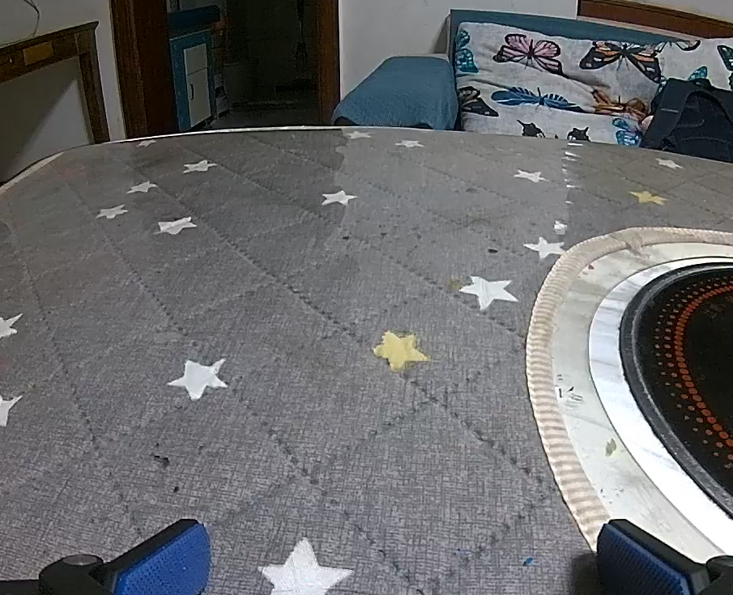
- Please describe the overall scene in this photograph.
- A grey cover printed with white and yellow stars fills most of the view, with a round black surface bearing red dots set into it at the right. Two blue-padded gripper fingers appear at the bottom edge. Behind are a blue sofa with butterfly-print cushions, a doorway and a wooden table.
- How far apart, point to point, are the grey quilted table cover located at <208, 329> and the point at <276, 266> in m? No need to be exact.
- Around 0.05 m
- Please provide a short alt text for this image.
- A gripper's view across a star-patterned grey table cover towards a sofa with butterfly-print cushions.
- What distance separates the butterfly-print cover located at <629, 78> from the camera in m? No need to be exact.
- Around 1.52 m
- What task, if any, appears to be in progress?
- No clear task is evident.
- Along the viewing direction, how far away is the grey quilted table cover located at <208, 329> in m? No need to be exact.
- Around 0.22 m
